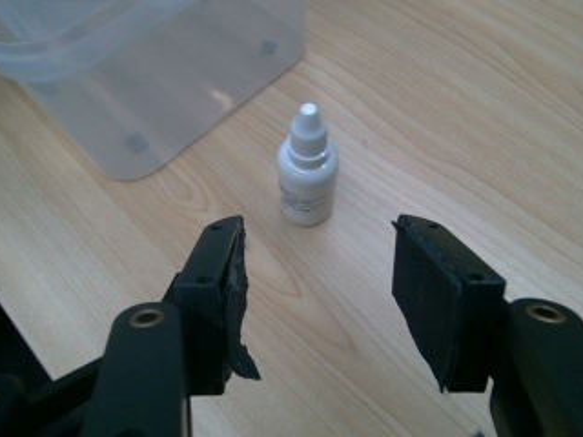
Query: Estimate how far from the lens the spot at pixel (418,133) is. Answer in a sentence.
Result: The spot at pixel (418,133) sits about 25.7 cm away.
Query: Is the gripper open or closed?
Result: The gripper is open.
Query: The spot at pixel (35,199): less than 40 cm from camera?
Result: Yes
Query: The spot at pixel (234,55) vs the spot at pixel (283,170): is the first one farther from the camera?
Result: Yes
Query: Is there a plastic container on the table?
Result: Yes, a translucent one.
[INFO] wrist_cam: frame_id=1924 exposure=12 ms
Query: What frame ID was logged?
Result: Frame ID 1924.
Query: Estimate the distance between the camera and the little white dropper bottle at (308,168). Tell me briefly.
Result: Roughly 18.4 cm.
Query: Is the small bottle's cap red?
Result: No, the small bottle's cap is white.
